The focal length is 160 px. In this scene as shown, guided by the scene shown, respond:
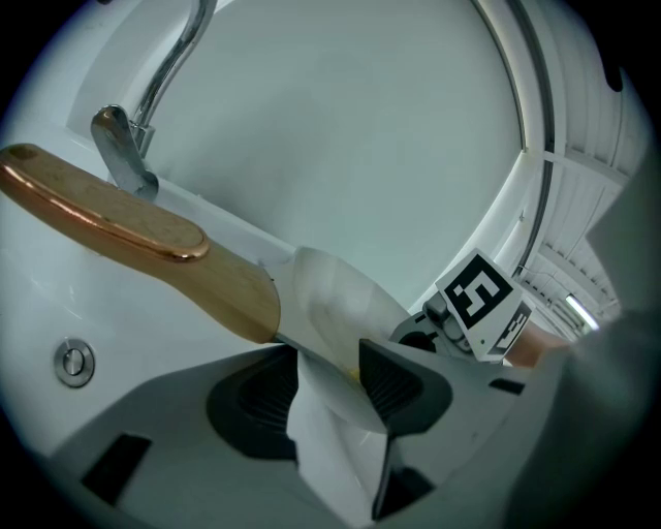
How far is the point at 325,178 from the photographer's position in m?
0.366

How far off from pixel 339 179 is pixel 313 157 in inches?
3.43

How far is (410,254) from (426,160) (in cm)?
39.0

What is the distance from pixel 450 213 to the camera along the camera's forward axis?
0.624 m

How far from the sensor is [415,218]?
0.552 meters

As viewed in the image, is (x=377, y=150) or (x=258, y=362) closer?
(x=258, y=362)

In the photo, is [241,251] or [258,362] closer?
[258,362]

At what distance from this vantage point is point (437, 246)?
716 millimetres

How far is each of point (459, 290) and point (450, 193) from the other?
0.686m

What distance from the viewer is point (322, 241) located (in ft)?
1.513

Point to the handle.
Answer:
(135,239)

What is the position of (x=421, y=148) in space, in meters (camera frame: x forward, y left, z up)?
(0.400, -0.302, 0.386)

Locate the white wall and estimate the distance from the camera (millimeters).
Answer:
(356, 124), 312 millimeters

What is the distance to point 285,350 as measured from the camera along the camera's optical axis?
0.079 meters

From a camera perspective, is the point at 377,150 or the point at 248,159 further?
the point at 377,150

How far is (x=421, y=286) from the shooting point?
2.871ft

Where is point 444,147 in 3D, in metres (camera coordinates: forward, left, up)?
(0.421, -0.425, 0.439)

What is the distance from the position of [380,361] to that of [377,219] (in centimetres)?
48.1

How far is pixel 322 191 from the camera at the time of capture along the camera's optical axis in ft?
1.255
